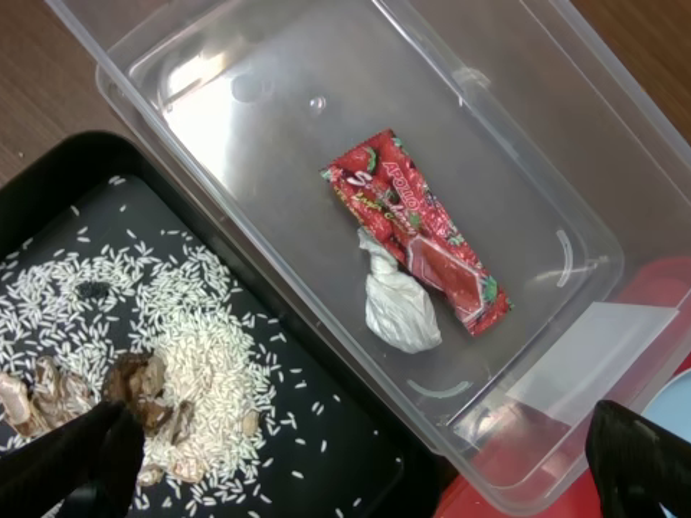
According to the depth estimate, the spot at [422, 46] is 12.5 inches from the camera.
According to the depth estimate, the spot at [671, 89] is 13.5 inches from the camera.
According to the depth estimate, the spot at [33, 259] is 10.5 inches from the camera.
